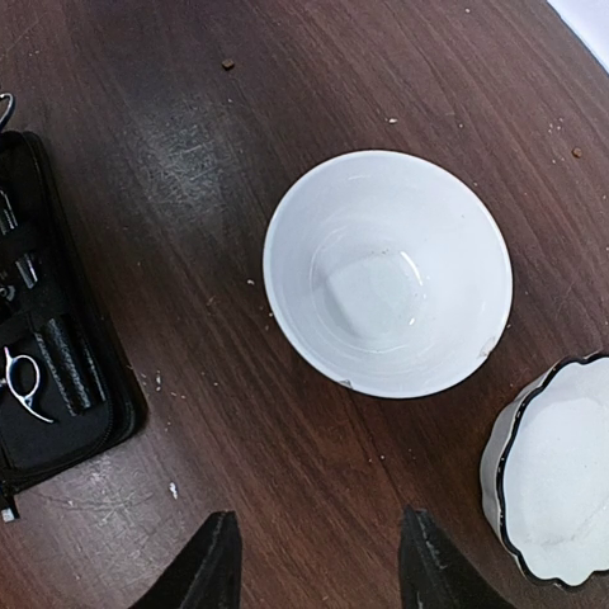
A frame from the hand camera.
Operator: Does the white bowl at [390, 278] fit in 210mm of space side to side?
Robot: Yep.
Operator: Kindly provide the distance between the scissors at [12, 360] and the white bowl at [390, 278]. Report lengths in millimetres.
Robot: 224
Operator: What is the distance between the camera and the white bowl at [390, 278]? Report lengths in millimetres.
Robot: 241
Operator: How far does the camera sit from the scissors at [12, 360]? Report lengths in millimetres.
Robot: 202
